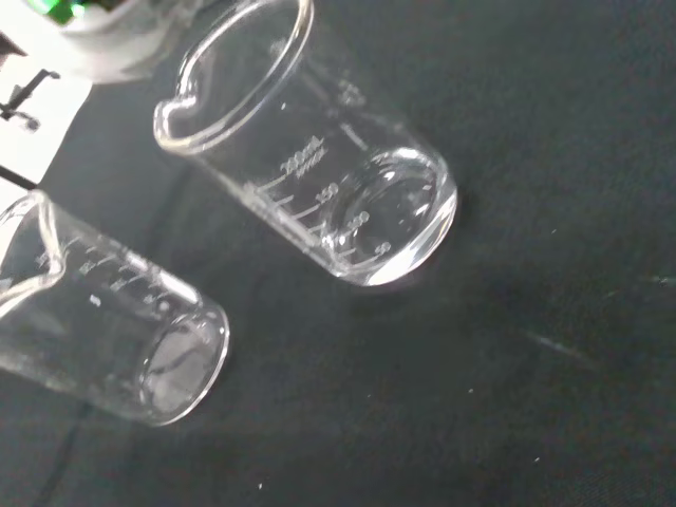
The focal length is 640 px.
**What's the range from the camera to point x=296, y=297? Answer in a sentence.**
The camera is 28.1 centimeters from point x=296, y=297.

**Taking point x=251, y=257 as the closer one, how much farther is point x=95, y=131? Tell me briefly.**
By about 23.8 centimeters.

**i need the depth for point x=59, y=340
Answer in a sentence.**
It's 24.2 centimeters away.

